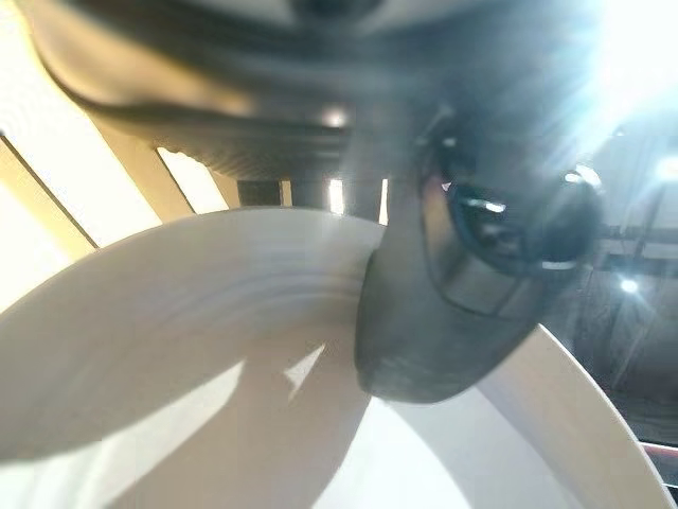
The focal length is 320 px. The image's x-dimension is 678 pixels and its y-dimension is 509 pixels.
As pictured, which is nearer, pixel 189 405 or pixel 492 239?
pixel 492 239

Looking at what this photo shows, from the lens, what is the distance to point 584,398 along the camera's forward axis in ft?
0.297

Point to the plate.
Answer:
(212, 350)

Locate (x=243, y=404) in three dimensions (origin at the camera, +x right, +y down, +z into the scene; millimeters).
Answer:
(-35, 43, 103)

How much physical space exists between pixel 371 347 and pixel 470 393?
0.032 meters

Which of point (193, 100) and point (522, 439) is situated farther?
point (522, 439)

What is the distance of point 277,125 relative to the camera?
0.228ft

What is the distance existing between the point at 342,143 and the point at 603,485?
0.117 m

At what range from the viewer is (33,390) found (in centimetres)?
7.4

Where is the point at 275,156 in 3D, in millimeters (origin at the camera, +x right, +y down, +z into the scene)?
(-18, -27, 76)

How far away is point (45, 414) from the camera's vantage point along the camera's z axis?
7.7cm

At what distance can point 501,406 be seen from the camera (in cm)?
9.1

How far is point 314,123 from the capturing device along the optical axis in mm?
68

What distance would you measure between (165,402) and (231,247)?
51mm

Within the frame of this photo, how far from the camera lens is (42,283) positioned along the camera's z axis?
74 mm

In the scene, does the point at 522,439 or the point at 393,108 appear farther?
the point at 522,439

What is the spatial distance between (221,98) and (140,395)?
8.4 cm

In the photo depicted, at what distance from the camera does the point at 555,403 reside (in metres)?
0.088
